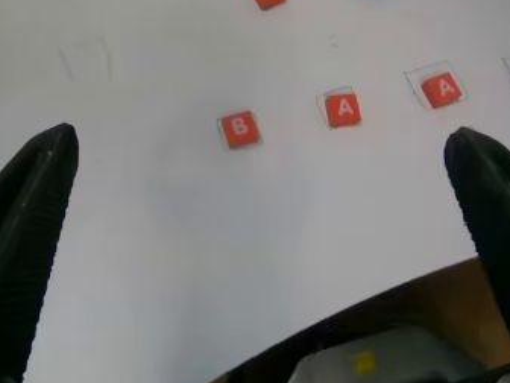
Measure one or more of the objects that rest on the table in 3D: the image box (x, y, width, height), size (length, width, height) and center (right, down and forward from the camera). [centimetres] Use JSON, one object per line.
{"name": "red letter cube", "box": [422, 73, 39, 35], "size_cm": [3.3, 3.2, 1.5], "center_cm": [20.0, -10.7, 53.7]}

